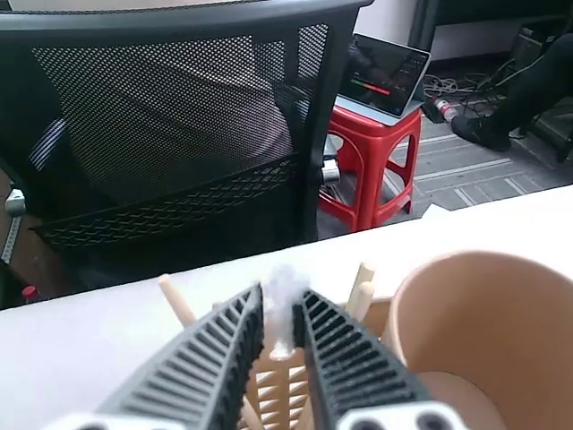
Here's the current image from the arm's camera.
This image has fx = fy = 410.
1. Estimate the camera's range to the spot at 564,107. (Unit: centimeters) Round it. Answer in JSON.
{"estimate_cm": 174}
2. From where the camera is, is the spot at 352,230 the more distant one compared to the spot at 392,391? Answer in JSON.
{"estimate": true}
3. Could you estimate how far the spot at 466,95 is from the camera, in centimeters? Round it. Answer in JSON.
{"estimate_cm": 190}
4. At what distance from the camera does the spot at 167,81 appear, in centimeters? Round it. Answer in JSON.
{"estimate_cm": 45}
